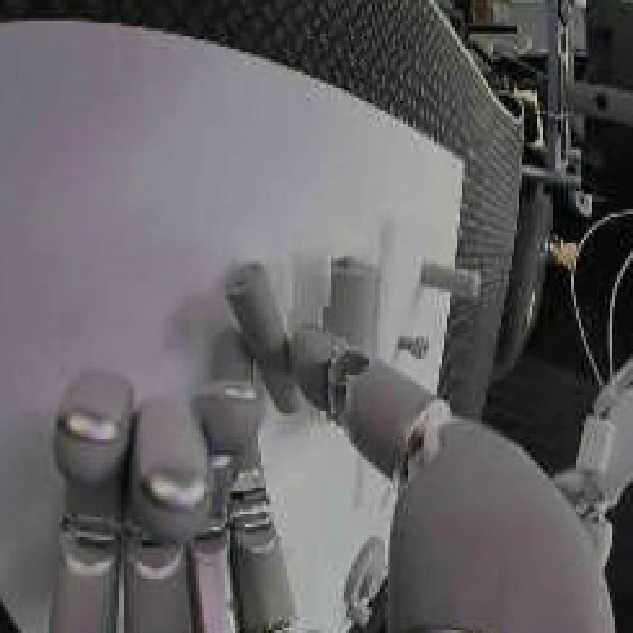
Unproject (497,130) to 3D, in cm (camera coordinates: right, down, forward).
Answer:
(24.0, -21.4, 43.0)

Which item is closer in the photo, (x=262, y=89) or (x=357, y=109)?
(x=262, y=89)

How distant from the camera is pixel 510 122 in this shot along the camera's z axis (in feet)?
1.59

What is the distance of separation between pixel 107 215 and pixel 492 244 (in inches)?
19.67

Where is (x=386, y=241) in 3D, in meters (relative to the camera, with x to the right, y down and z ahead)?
(0.045, -0.040, 0.226)

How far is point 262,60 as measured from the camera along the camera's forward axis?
0.13 metres

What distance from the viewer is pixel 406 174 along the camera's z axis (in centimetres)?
23.9

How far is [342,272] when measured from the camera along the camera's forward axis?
0.528 feet

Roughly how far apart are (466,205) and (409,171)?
14.8 centimetres

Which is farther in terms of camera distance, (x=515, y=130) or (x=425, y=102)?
(x=515, y=130)

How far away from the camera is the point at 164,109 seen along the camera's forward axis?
105 millimetres

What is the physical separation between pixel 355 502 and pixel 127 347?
0.21m

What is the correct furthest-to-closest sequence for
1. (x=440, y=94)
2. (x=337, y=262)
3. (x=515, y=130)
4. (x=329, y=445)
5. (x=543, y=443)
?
(x=543, y=443)
(x=515, y=130)
(x=440, y=94)
(x=329, y=445)
(x=337, y=262)

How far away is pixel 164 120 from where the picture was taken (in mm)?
106

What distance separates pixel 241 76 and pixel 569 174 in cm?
116.4

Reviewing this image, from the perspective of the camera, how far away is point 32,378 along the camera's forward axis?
0.08 m

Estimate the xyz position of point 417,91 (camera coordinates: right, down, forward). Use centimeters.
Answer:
(7.3, -13.5, 24.1)

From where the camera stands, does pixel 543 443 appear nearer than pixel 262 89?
No

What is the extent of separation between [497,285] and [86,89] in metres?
0.60

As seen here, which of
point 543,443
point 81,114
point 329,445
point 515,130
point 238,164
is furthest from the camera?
point 543,443

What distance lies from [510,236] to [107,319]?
0.65m

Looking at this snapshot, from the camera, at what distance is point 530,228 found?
1254 mm

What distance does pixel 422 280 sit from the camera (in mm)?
271
